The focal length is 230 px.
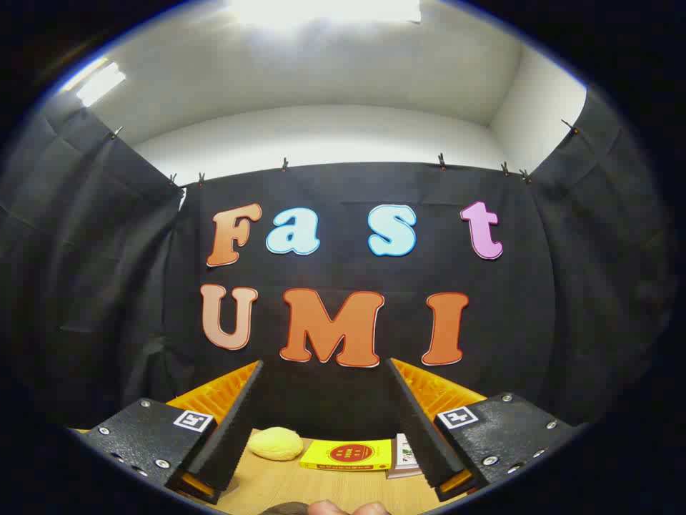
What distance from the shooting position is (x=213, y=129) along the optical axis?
1.834m

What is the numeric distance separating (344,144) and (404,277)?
1.389 m

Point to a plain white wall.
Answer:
(320, 136)

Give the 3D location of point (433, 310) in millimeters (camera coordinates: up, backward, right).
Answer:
(-219, -797, 334)

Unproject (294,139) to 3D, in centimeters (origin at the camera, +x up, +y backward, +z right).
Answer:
(112.8, -169.6, -38.6)

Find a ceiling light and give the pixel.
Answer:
(324,11)

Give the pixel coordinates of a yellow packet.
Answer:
(349, 455)

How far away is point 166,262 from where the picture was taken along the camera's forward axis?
1066mm

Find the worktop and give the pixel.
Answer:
(291,486)

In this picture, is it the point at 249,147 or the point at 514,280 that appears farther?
the point at 249,147

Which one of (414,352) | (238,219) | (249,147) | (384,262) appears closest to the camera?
(414,352)

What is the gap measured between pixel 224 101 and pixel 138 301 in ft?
7.603

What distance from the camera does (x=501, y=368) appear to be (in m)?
0.670

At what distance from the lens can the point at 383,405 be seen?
69.2 cm

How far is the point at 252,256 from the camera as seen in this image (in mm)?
999

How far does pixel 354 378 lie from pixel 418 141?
1.998m

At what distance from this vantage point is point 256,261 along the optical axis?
98.5cm

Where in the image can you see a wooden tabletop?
(327,486)

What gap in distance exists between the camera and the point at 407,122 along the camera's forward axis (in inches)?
71.14

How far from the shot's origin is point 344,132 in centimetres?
172.5

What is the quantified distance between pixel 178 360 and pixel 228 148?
6.315 feet

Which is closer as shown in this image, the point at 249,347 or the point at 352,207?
the point at 249,347
